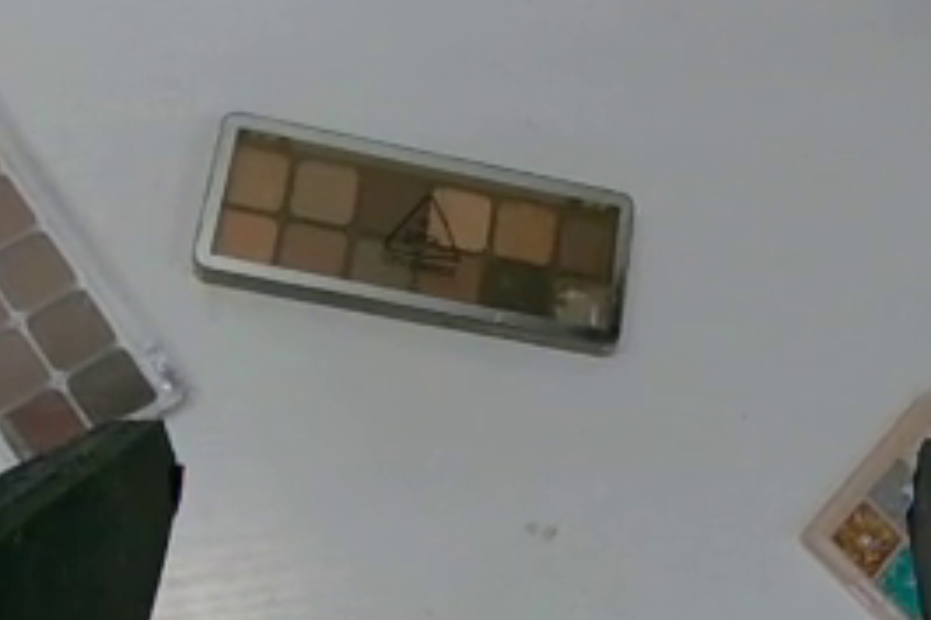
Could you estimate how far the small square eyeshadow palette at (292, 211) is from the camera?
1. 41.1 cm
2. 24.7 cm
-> 1
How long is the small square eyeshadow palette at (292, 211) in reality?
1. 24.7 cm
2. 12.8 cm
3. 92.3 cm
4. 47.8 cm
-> 2
